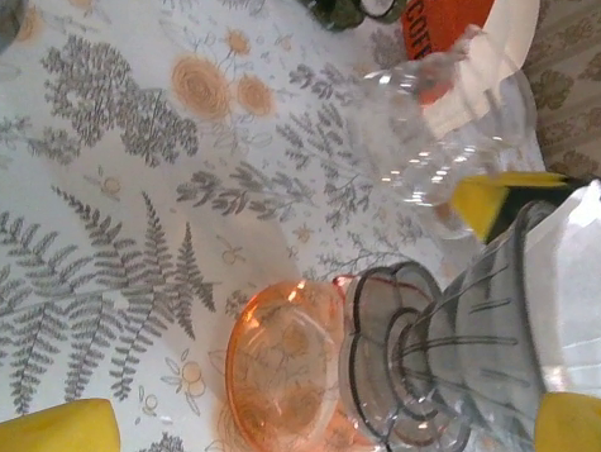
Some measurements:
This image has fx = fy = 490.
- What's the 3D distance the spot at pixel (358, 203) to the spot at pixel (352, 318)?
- It comes to 7.4 inches.
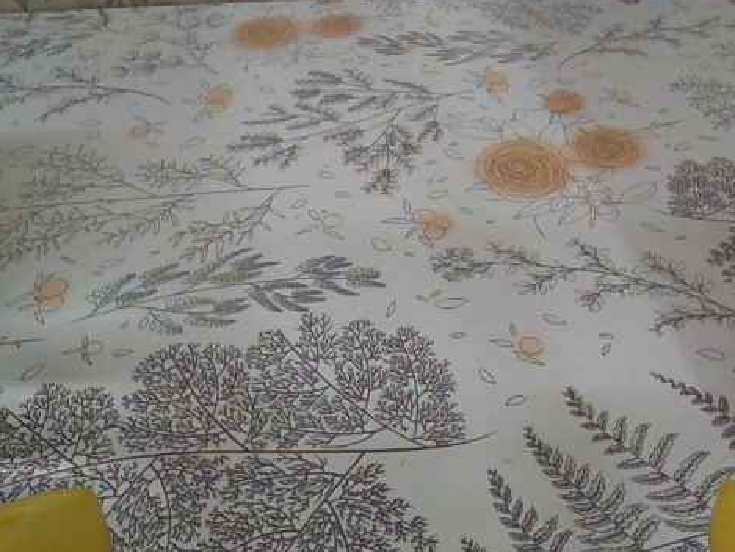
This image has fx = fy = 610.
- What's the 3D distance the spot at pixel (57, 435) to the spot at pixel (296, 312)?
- It comes to 3.3 inches.
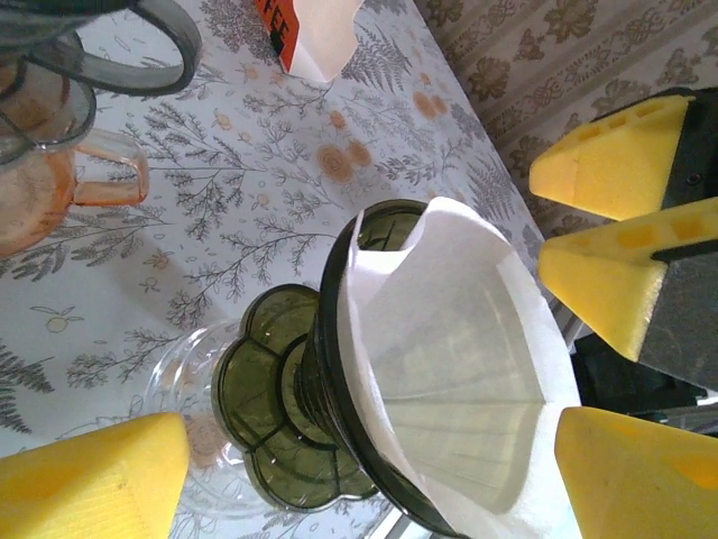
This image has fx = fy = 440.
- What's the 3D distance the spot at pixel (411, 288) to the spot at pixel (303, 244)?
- It comes to 7.5 inches.
